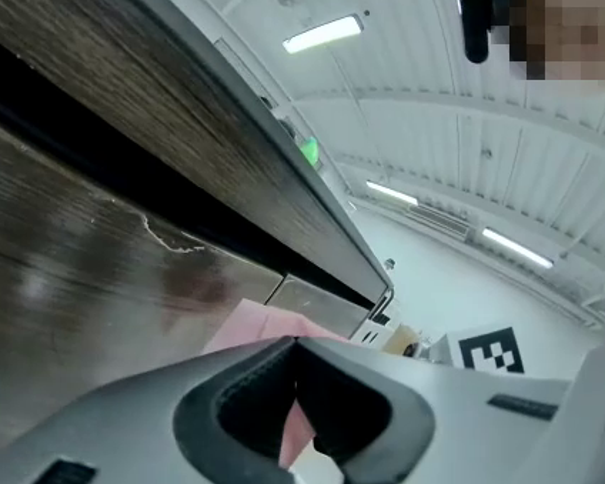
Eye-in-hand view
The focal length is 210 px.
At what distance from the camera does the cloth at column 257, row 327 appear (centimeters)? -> Roughly 16.6 cm.
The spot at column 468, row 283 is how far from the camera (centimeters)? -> About 358.6 cm from the camera.
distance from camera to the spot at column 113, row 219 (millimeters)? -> Roughly 93 mm from the viewpoint.
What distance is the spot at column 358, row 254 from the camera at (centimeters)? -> That's 30.8 cm.
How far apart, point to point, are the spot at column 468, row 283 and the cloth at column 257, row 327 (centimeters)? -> Somewhere around 475.4 cm.
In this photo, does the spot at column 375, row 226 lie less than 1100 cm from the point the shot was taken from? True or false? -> true
